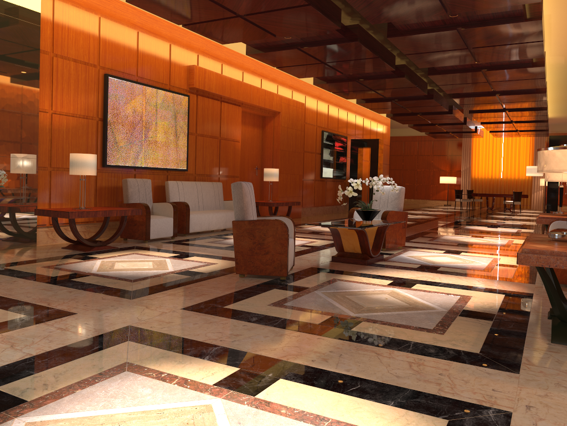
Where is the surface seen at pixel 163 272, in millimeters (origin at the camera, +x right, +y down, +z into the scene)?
(-1244, 821, 5091)

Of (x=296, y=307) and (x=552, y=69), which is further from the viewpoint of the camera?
(x=552, y=69)

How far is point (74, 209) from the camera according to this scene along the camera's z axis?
254 inches

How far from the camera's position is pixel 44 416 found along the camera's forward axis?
197 cm

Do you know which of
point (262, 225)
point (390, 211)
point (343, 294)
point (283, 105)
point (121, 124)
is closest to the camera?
point (343, 294)

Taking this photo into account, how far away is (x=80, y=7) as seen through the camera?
23.9 feet

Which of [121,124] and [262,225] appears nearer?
[262,225]

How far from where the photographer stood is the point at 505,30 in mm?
7188

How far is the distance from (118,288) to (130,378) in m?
2.03

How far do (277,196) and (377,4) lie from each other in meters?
6.76

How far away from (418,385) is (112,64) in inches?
277

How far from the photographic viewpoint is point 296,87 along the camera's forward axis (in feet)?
44.0

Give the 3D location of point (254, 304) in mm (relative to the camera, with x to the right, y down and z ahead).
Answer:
(-225, 878, 3870)

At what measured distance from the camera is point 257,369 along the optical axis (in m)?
2.53

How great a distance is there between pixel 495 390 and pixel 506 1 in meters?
5.26

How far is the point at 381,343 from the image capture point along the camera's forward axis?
3.01 metres

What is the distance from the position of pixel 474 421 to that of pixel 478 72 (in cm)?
902

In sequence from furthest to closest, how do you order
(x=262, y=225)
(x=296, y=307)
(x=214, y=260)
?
1. (x=214, y=260)
2. (x=262, y=225)
3. (x=296, y=307)

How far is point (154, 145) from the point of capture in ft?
28.3

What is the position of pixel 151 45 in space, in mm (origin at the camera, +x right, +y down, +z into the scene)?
(-2299, -2565, 8543)

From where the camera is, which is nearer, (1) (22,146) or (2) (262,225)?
(2) (262,225)

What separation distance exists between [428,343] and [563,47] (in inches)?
414

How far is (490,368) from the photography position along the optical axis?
2646mm
